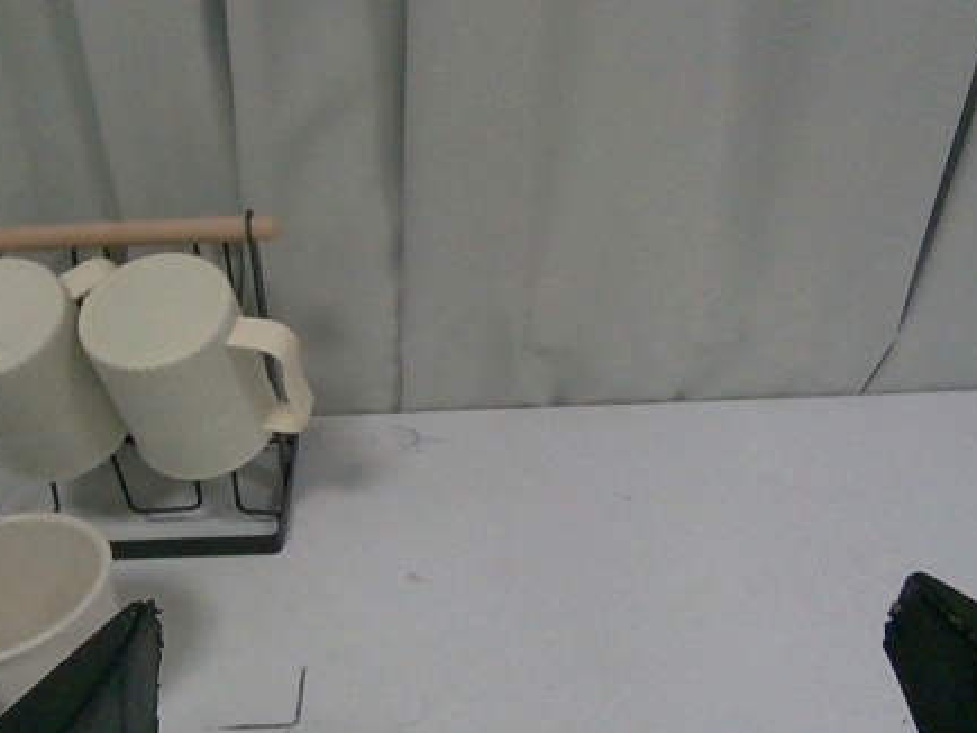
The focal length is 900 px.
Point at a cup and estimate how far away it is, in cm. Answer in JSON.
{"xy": [174, 349], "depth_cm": 41.1}
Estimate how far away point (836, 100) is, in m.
0.510
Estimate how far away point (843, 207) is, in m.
0.550
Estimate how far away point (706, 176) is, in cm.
53.9
